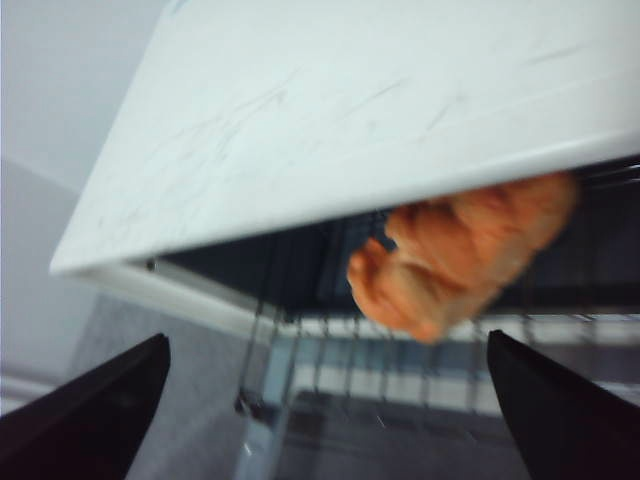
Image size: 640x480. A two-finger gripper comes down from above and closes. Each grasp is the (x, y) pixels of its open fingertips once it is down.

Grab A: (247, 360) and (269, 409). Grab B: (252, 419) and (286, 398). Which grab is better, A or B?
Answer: B

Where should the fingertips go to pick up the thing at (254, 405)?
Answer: [[260, 432], [275, 388]]

